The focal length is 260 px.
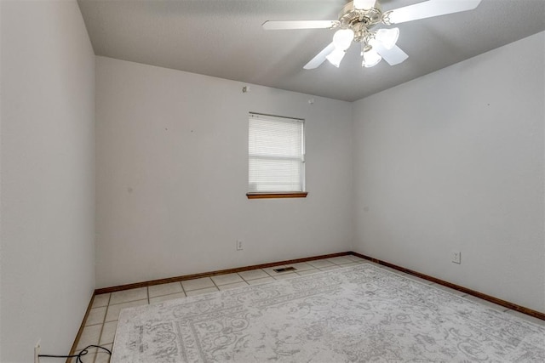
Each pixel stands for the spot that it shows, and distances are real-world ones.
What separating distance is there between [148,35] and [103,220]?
1.81m

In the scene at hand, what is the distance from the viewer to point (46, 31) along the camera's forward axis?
1.28 m

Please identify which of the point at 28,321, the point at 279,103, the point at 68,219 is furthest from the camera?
the point at 279,103

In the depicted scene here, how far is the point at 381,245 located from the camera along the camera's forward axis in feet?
12.0

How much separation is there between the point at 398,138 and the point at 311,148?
1.16 m

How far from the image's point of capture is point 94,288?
8.36 ft

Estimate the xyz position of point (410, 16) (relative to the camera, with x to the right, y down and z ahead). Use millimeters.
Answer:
(851, -1022, 1628)

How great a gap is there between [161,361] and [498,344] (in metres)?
2.22

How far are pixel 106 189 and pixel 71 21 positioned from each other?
151 cm

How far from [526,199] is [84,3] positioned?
382 cm

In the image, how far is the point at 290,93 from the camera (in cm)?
367

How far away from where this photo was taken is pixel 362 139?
399 cm

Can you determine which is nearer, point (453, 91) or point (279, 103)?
point (453, 91)

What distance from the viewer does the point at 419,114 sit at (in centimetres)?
316

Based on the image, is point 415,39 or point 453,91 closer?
point 415,39

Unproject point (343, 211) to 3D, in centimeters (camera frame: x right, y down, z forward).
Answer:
(111, 46, 410)

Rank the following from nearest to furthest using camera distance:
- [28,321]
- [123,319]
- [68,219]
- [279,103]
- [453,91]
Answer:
[28,321]
[68,219]
[123,319]
[453,91]
[279,103]

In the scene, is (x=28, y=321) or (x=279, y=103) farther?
(x=279, y=103)

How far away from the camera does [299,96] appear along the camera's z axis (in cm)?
374

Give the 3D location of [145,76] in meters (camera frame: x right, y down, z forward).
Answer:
(-1.36, -1.13, 2.81)

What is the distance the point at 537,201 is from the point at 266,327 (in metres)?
2.48

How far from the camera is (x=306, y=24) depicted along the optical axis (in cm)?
172

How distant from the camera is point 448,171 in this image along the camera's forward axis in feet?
9.39
